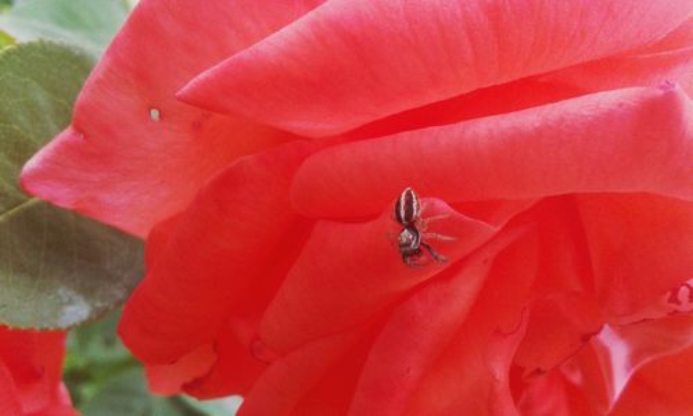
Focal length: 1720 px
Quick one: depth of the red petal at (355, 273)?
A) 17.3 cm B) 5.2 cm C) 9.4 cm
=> A
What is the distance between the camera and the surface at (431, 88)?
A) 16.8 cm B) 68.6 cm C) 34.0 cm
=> A
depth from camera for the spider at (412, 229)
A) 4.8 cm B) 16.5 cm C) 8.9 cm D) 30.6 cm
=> B
